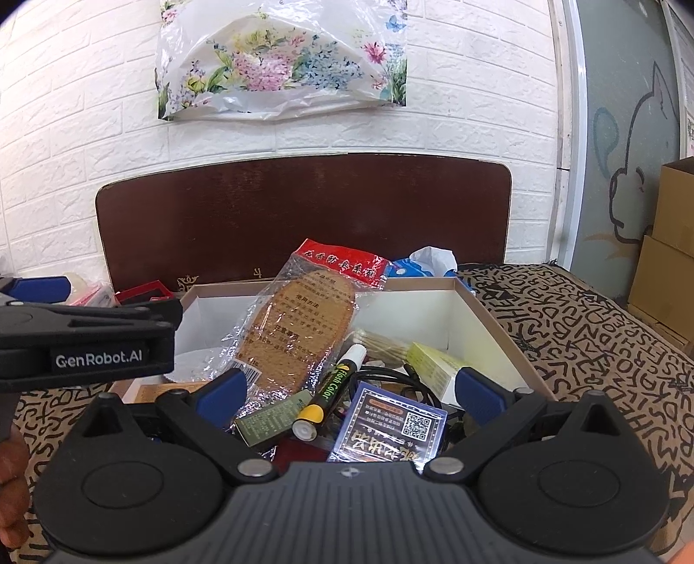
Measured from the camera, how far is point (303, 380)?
0.251 meters

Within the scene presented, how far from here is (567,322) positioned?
439mm

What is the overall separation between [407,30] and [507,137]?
0.312 meters

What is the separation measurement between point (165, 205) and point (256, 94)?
0.245 metres

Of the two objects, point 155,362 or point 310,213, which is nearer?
point 155,362

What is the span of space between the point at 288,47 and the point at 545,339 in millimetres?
588

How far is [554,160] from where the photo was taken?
63.0 cm

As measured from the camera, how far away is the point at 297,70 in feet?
1.403

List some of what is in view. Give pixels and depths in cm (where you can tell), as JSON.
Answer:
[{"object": "pale yellow carton", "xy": [435, 362], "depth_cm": 24.1}, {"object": "green packet", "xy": [268, 423], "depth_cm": 20.1}, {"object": "blue card pack", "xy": [390, 429], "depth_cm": 17.3}, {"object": "white cardboard box", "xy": [490, 321], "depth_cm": 26.1}, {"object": "clear-wrapped insole pack", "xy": [299, 321]}, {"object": "yellow marker", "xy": [327, 397], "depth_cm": 19.5}]

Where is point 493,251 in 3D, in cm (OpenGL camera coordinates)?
(30.5, 10.4, -64.4)

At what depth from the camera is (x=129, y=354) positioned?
0.092 metres

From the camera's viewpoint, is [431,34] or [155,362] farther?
[431,34]

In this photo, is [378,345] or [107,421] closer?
[107,421]

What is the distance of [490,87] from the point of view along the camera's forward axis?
1.748ft

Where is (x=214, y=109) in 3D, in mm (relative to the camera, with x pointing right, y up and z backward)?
(-225, 312, -435)

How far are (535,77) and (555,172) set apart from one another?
24.4 centimetres

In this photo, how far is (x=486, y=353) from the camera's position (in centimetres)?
26.5

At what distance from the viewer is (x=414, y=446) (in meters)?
0.167
